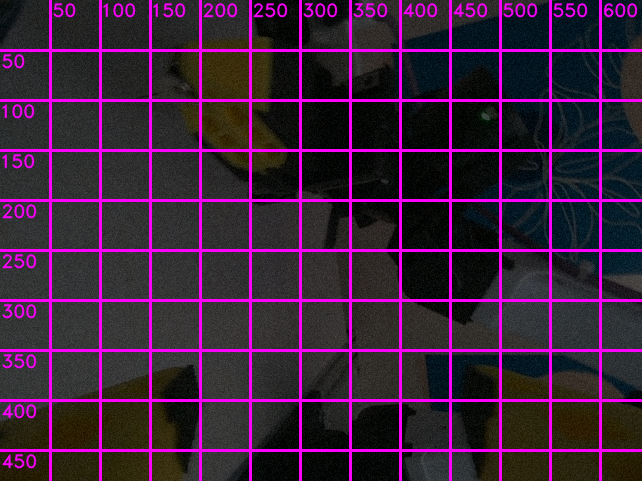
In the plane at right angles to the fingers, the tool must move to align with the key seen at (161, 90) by 7.3 cm left and 5.4 cm up.
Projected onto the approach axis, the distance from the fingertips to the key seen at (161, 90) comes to 11.2 cm.
